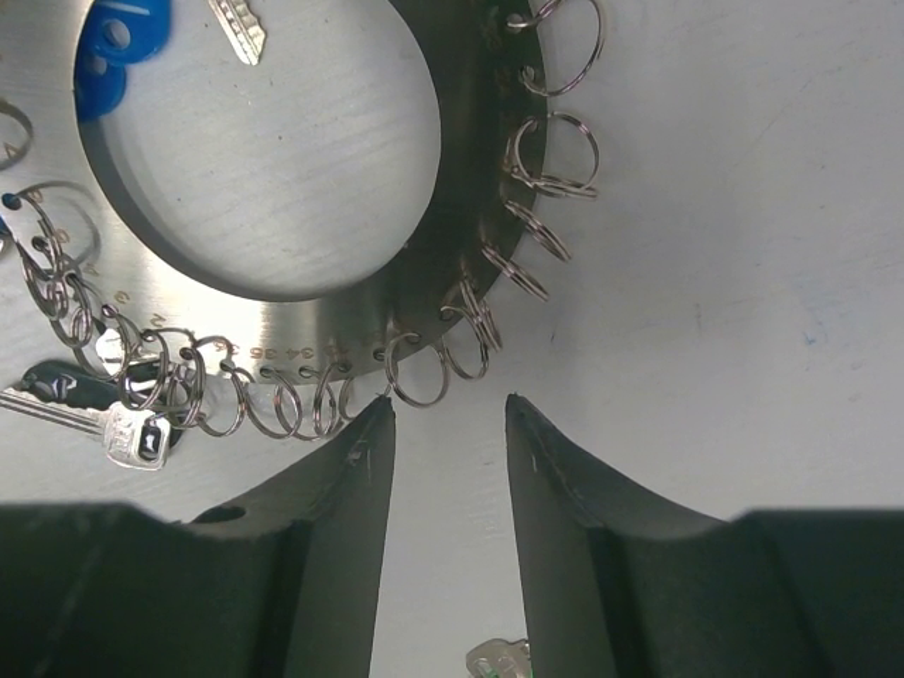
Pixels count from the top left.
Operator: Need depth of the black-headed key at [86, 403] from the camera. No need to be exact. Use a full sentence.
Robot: From the viewpoint of this photo, the black-headed key at [86, 403] is 17 cm away.
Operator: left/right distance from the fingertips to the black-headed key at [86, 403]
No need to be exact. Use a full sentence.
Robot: Measured left/right from the fingertips, the black-headed key at [86, 403] sits 11 cm left.
